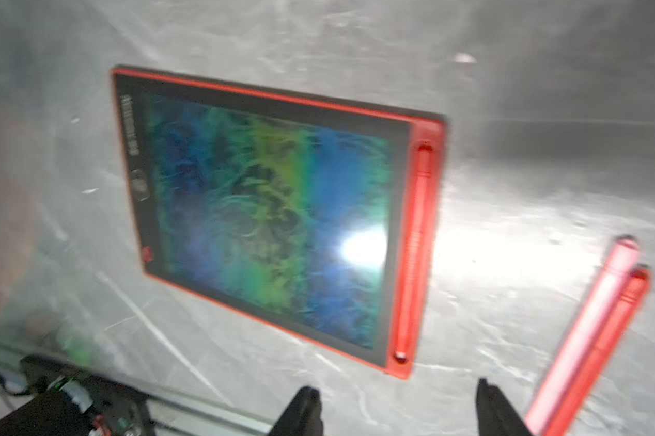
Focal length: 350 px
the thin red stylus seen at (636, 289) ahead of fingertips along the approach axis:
6 centimetres
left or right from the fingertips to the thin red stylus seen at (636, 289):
right
